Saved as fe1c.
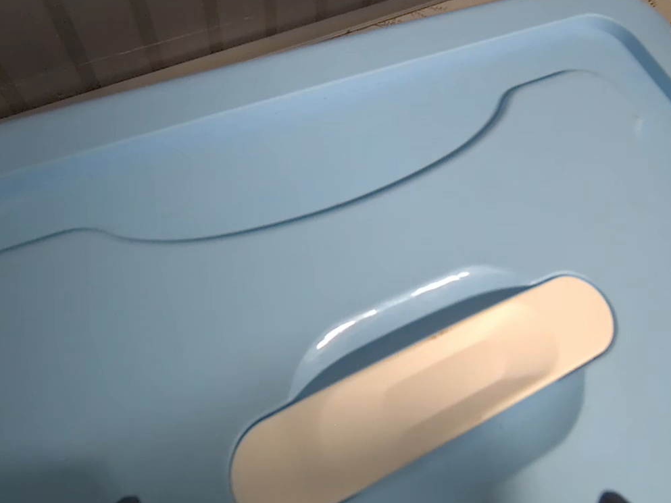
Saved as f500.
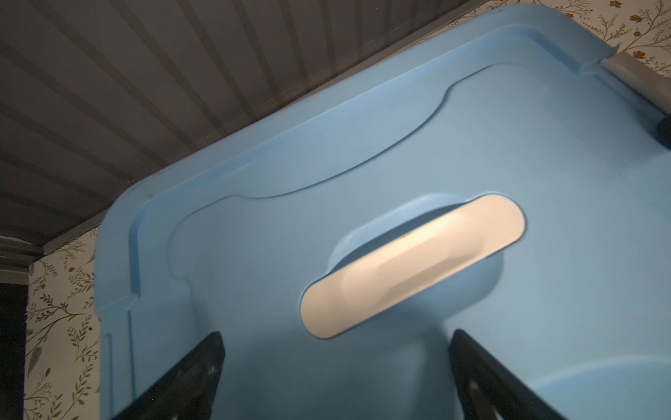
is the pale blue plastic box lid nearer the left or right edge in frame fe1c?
Left.
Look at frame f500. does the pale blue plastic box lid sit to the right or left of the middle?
Right.
